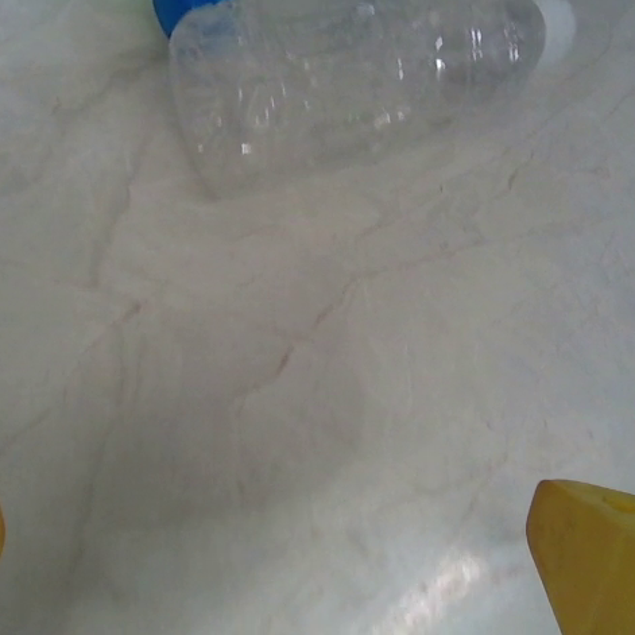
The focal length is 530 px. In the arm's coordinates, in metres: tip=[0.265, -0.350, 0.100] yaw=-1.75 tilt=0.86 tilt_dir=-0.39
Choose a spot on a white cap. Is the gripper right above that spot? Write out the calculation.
White cap: at (557, 28)
Where the gripper would land: (203, 518)
Offset right in the picture: about 0.127 m
Offset up in the picture: about 0.180 m
Picture right, in the arm's axes = (cos(yaw), sin(yaw)) = (cos(-1.75), sin(-1.75)) = (-0.178, -0.984)
Picture up, in the arm's axes = (-sin(yaw), cos(yaw)) = (0.984, -0.178)
Move = offset right * picture right + offset up * picture up = 0.127 * (-0.178, -0.984) + 0.180 * (0.984, -0.178) = (0.155, -0.157) m
Goal = tip + move = (0.265, -0.350) + (0.155, -0.157) = (0.420, -0.507) m
Length of the move = sqrt(0.155^2 + (-0.157)^2) = 0.221 m
Lined up (within 0.02 m)? 0.221 >= 0.02, so no
